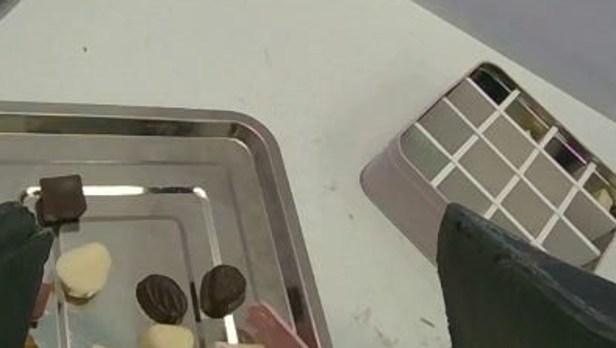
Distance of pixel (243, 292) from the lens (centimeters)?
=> The camera is 45.1 centimeters from pixel (243, 292).
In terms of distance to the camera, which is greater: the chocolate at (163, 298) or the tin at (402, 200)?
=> It's the tin.
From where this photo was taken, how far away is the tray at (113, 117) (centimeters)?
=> 47.9 centimeters or so.
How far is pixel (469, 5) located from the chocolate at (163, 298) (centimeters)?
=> Just about 50.1 centimeters.
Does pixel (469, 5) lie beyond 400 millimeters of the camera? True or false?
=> True.
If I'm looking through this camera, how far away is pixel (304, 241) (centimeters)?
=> 51.0 centimeters.
